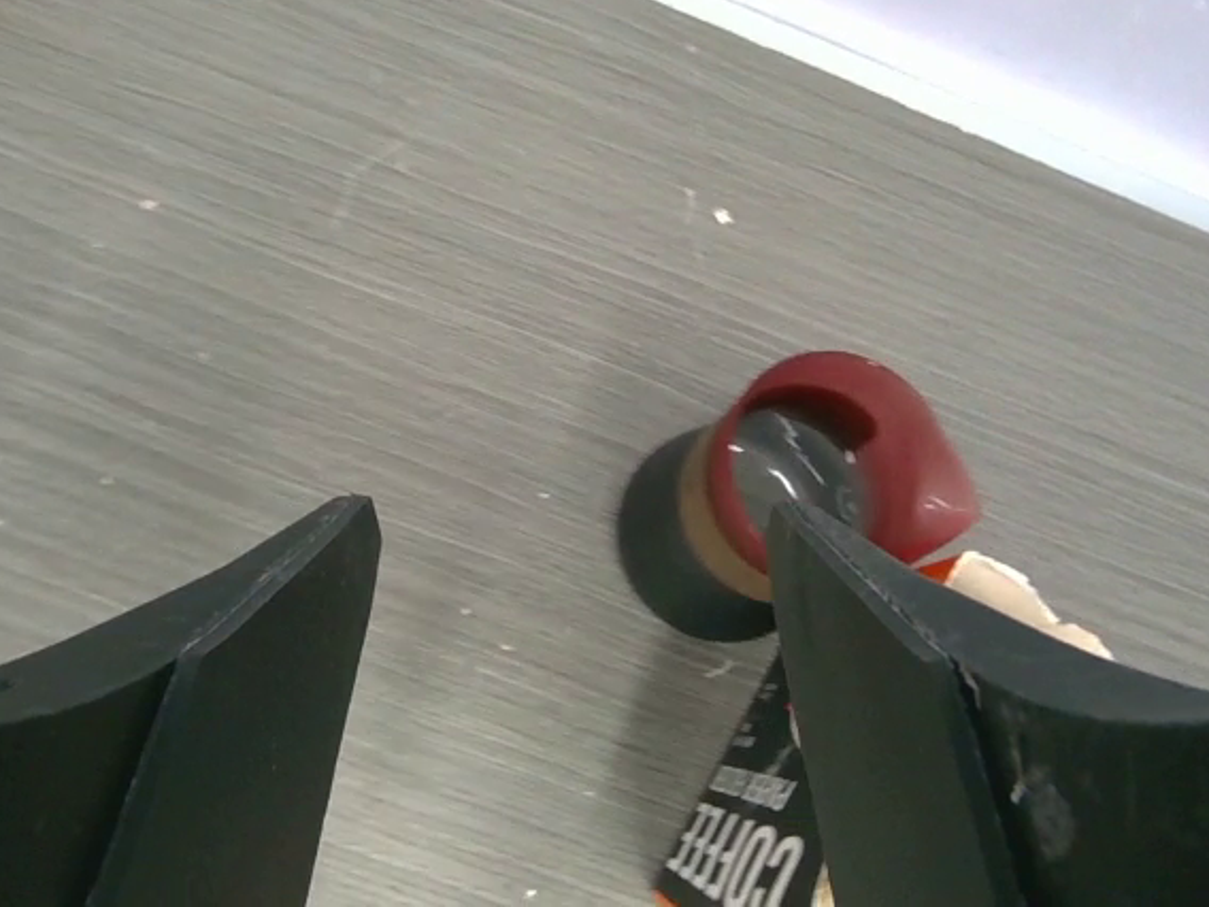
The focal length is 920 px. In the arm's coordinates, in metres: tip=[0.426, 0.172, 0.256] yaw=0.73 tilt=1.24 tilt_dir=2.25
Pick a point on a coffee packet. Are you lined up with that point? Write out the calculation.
Coffee packet: pixel (748, 844)
Where the gripper would land, going straight down: (485, 660)
Error right in the image: about 0.082 m
Error up in the image: about -0.063 m
Image right, in the arm's axes = (cos(yaw), sin(yaw)) = (cos(0.73), sin(0.73)) = (0.745, 0.667)
Image up, in the arm's axes = (-sin(yaw), cos(yaw)) = (-0.667, 0.745)
Move = error right * image right + error up * image up = 0.082 * (0.745, 0.667) + (-0.063) * (-0.667, 0.745) = (0.103, 0.008) m
Goal = tip + move = (0.426, 0.172) + (0.103, 0.008) = (0.529, 0.180) m
Distance to move = sqrt(0.103^2 + 0.008^2) = 0.103 m
Lined up (within 0.02 m)? 0.103 >= 0.02, so no
